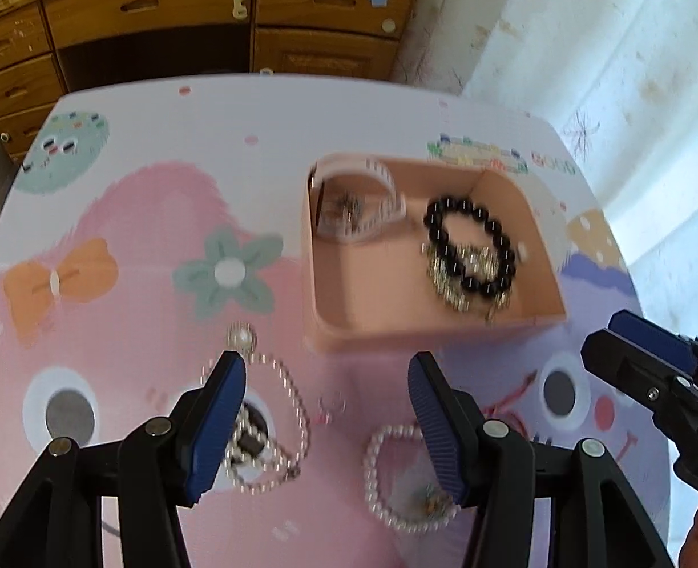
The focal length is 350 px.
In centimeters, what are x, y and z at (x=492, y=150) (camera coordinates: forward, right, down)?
(34.8, 16.1, -14.5)

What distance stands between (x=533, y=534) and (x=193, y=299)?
0.301 meters

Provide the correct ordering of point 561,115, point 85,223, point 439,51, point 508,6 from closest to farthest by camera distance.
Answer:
1. point 85,223
2. point 508,6
3. point 561,115
4. point 439,51

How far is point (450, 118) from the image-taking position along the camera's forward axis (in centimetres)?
35.7

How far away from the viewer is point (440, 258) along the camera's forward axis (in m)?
0.247

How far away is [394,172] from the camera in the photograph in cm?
24.9

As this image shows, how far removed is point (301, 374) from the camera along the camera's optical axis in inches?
8.20

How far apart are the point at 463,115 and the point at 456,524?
40.4 centimetres

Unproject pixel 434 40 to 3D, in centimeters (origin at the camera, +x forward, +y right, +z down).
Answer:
(55.9, 17.8, -47.4)

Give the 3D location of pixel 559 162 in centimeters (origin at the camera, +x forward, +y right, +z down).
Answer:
(37.8, 27.6, -15.3)

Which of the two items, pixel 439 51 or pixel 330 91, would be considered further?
pixel 439 51

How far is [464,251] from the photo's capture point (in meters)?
0.261

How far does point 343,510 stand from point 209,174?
0.260m

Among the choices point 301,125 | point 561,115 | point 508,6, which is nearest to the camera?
point 301,125

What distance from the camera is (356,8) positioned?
573 millimetres

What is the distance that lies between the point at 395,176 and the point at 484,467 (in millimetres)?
222

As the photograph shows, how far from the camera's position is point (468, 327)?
193 mm

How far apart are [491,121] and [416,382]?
0.383 m

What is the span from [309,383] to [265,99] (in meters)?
0.271

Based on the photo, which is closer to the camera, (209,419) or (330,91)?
(209,419)

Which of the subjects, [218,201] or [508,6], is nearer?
[218,201]

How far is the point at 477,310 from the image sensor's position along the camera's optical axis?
0.798 ft

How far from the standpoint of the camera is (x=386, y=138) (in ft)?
1.037
